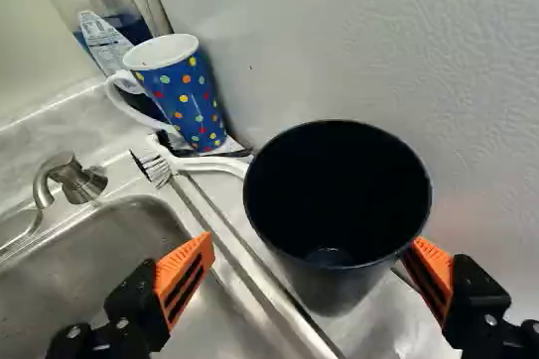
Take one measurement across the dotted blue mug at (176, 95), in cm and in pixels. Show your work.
True size ≈ 12.5 cm
Endpoints: (122, 111), (212, 85)
Apparent size = √((212 − 122)² + (111 − 85)²) = 94 px
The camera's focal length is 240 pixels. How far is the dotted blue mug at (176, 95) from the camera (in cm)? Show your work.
Depth = focal length × true size / apparent size = 240 × 12.5 / 94 = 31.9 cm
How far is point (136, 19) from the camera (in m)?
0.295
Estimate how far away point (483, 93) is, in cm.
10.2
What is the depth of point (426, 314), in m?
0.222
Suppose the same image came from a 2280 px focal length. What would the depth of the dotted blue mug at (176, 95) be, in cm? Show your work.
Depth = focal length × true size / apparent size = 2280 × 12.5 / 94 = 303.2 cm
